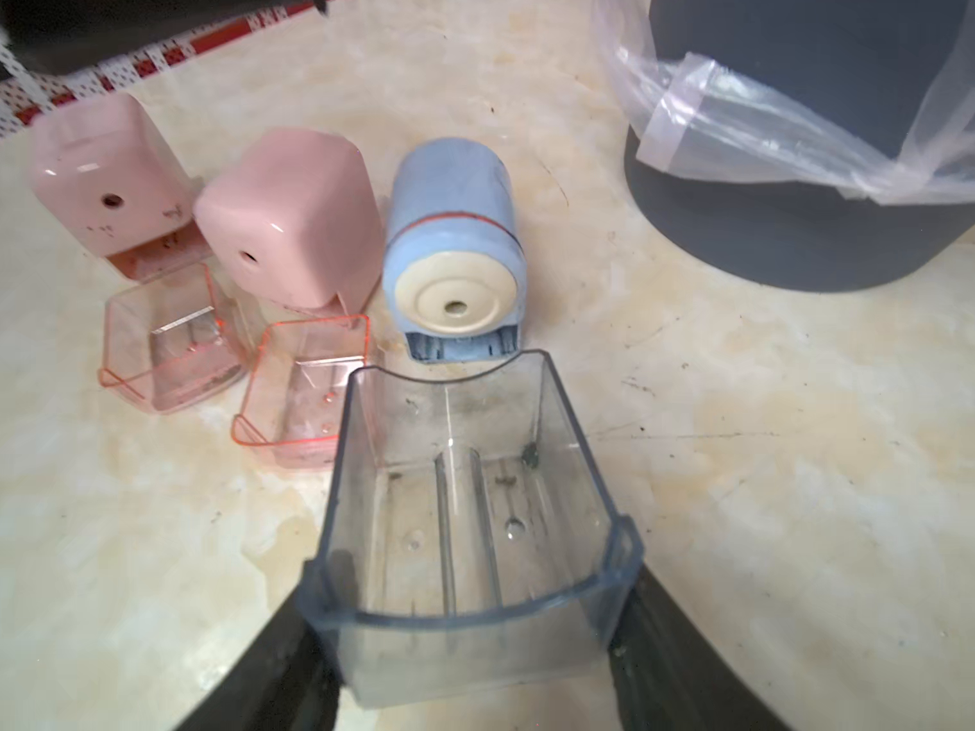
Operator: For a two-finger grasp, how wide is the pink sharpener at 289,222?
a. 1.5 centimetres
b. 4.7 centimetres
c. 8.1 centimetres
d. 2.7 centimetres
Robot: c.
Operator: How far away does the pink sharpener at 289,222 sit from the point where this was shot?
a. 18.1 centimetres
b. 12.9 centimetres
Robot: a.
